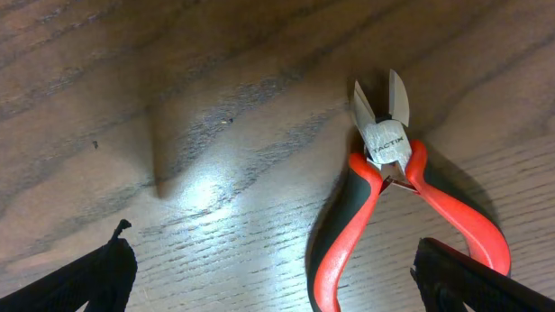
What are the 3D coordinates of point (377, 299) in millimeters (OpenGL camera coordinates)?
(47, -68, -139)

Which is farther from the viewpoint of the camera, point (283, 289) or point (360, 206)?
point (283, 289)

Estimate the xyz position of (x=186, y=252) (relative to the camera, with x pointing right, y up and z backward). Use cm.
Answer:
(-3.9, -4.1, -12.4)

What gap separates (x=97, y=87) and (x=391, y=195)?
0.112 m

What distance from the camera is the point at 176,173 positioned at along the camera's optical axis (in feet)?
0.354

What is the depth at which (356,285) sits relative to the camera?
13.4 centimetres

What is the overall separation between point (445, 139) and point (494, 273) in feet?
0.162

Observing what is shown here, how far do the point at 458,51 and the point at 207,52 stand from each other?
79 mm

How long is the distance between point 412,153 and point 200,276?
0.332 feet

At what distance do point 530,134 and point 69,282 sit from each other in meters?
0.148

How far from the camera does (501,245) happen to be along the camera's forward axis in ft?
0.364

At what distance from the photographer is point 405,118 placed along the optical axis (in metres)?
0.092

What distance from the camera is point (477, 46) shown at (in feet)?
0.303

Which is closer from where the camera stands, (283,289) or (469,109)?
(469,109)

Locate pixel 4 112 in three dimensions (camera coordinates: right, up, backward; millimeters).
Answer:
(-93, 15, -96)

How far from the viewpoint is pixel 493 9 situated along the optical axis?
0.088 metres

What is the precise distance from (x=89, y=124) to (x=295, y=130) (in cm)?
7.1

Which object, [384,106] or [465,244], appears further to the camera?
[465,244]

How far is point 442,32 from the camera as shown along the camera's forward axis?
3.55 inches

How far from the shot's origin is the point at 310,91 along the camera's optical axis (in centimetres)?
9.7

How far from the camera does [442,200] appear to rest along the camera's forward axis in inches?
3.98
